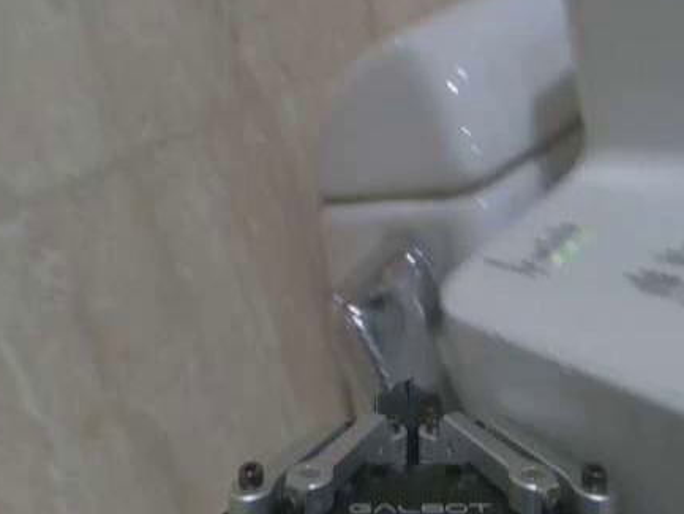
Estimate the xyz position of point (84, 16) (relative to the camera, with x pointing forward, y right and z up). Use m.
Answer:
(0.318, -0.152, 0.107)

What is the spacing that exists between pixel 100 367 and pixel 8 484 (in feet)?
0.195

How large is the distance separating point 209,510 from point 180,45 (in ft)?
0.741

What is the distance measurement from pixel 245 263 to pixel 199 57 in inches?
4.29

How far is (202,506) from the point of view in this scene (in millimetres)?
331

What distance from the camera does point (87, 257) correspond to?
313 millimetres

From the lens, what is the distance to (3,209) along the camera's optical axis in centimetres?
29.3

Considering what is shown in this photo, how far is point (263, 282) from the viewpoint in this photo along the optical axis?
377 mm

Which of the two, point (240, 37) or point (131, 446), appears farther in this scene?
point (240, 37)

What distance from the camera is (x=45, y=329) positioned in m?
0.301

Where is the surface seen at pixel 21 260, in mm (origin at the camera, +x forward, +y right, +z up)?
(296, -174, -1)

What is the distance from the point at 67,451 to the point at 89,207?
10.4 cm

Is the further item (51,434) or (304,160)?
(304,160)

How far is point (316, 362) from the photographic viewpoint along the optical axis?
14.98 inches

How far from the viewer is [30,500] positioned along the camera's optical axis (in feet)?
0.960

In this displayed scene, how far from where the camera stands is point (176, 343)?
336 millimetres

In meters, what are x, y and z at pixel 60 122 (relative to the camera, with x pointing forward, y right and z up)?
(0.308, -0.160, 0.058)

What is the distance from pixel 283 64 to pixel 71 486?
249mm

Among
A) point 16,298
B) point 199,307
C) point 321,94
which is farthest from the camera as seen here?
point 321,94

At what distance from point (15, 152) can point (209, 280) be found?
11.9 cm

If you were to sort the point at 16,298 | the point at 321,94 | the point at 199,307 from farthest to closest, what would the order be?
the point at 321,94
the point at 199,307
the point at 16,298

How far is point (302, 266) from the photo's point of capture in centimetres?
39.1

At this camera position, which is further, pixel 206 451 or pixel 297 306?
pixel 297 306
